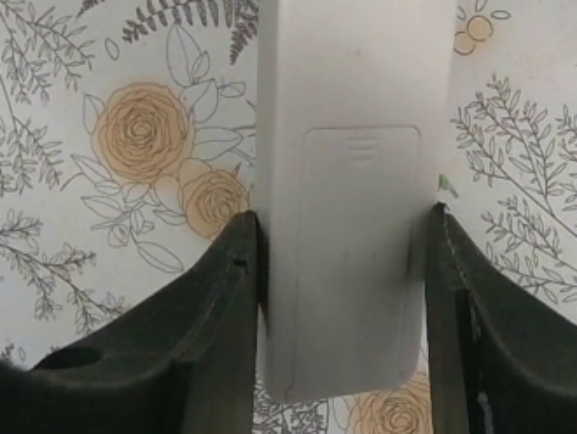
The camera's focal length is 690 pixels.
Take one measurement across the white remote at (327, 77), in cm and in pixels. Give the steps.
Real span: about 3.6 cm
Opposite edges: (259, 75), (446, 82)
Apparent span = sqrt((446 - 259)^2 + (82 - 75)^2) = 187 px
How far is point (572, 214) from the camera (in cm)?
24.4
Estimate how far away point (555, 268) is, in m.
0.244
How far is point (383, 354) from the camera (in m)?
0.147
